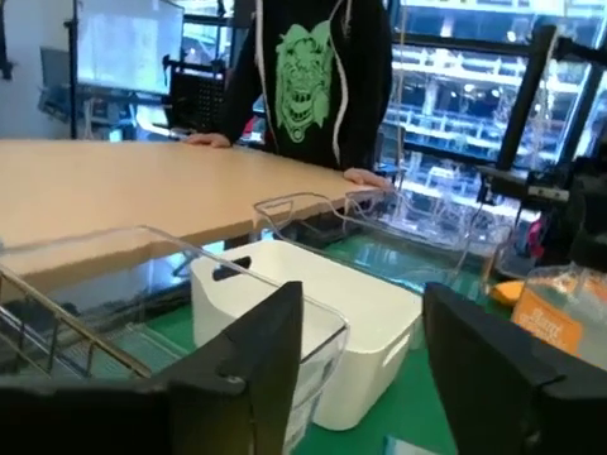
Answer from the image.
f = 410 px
Q: What is the depth value of the white basket at (321, 324)? Roughly is fine. Write numbers in words.
A: Thirty centimetres
Q: Along the viewing direction, how far away is the surface at (215, 27)? Roughly is fine. Write numbers in words.
A: Three hundred ninety-seven centimetres
Q: Need to know how much deeper the surface at (326, 30) is than the surface at (495, 309). Roughly is fine. Write numbers in words.
A: Seventy-three centimetres
Q: Next: the surface at (296, 340) or the surface at (189, 202), which is closer to the camera?
A: The surface at (296, 340)
Q: Estimate the distance between the camera and the surface at (315, 22). Roughly is fine. Write numbers in words.
A: One hundred thirty-three centimetres
Q: If I drew a straight line from the white basket at (321, 324) to the surface at (495, 309), how long would it be? Roughly is fine. Write numbers in words.
A: Thirty-nine centimetres
